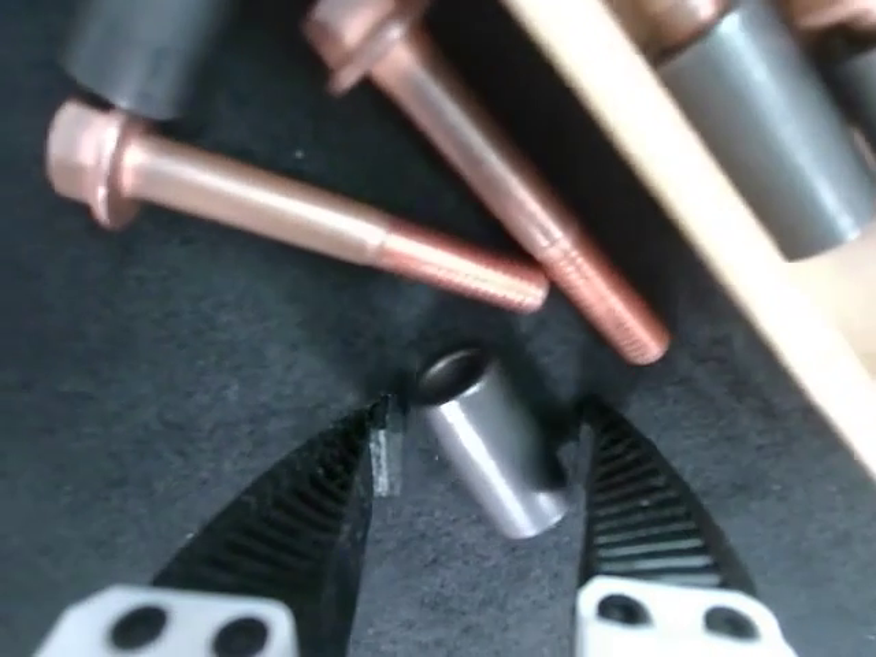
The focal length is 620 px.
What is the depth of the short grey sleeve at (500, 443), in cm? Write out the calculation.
True size ≈ 4.3 cm
Edges: (438, 358), (557, 522)
Size in the image = √((557 - 438)² + (522 - 358)²) = 203 px
Distance from the camera = focal length · true size / size in the image = 620 · 4.3 / 203 = 13.1 cm
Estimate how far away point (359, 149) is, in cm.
10.7
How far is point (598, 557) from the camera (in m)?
0.086
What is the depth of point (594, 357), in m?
0.124
